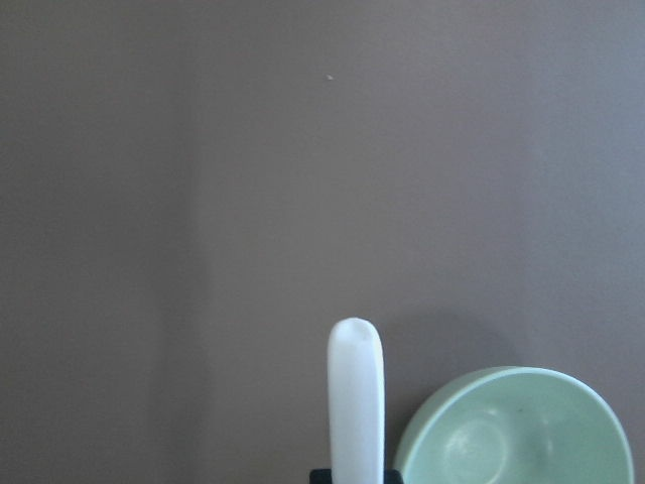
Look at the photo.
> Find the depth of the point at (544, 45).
0.318 m.
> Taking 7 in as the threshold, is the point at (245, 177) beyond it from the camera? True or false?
True.
